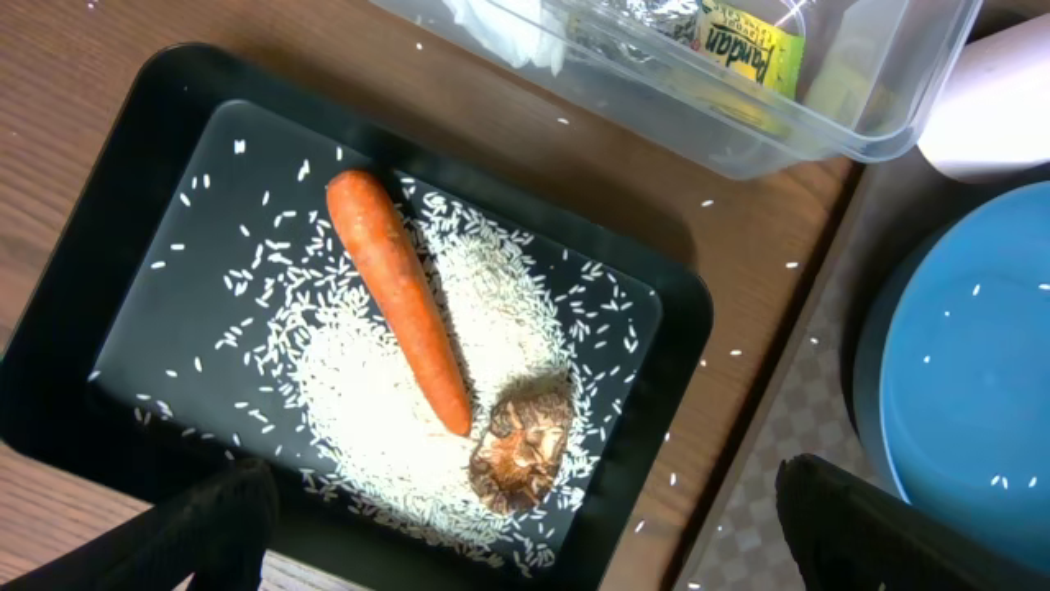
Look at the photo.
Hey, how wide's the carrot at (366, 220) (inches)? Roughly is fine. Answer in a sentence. The real-world width of the carrot at (366, 220) is close to 1 inch.
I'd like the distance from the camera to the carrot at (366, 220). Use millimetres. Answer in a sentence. Looking through the camera, the carrot at (366, 220) is about 240 millimetres away.
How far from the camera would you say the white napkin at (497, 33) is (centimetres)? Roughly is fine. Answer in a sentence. The white napkin at (497, 33) appears at a camera distance of 24 centimetres.
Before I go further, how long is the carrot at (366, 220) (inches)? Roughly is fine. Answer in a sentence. At its longest, the carrot at (366, 220) measures roughly 5 inches.
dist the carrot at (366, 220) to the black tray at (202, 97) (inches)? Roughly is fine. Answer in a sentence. The distance of the carrot at (366, 220) from the black tray at (202, 97) is about 4 inches.
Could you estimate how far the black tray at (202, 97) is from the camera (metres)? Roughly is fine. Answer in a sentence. The black tray at (202, 97) sits 0.25 metres from the camera.
